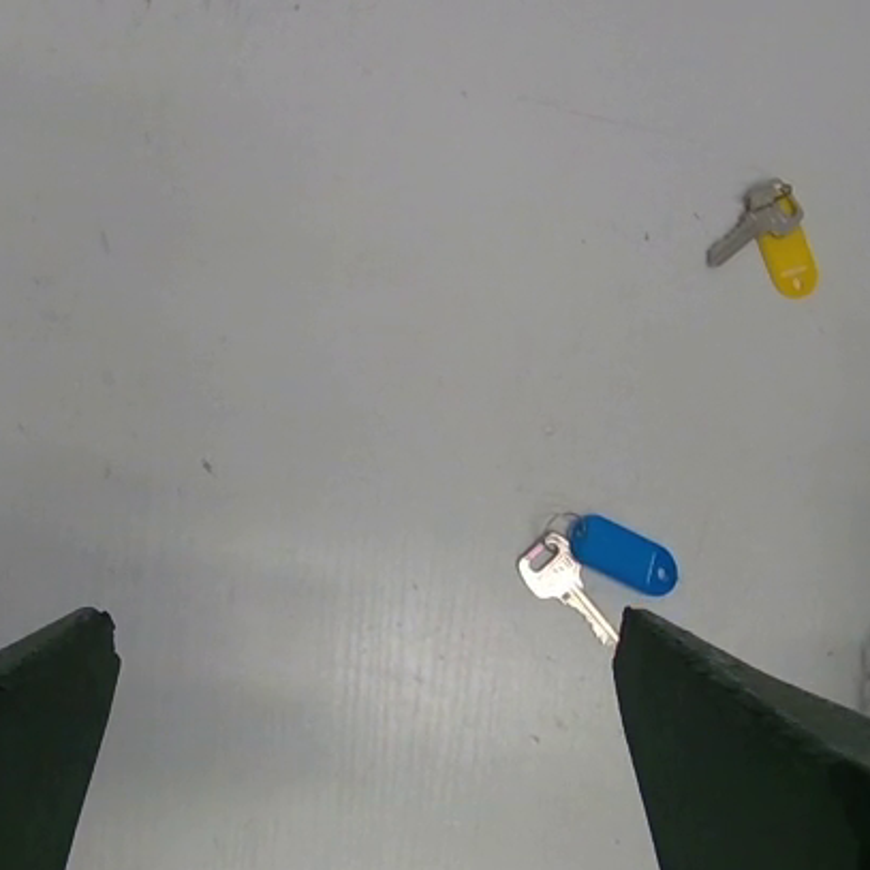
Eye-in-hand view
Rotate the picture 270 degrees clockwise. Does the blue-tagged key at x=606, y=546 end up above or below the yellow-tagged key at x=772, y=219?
below
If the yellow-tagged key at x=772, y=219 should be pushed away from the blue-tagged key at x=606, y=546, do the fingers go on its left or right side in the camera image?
left
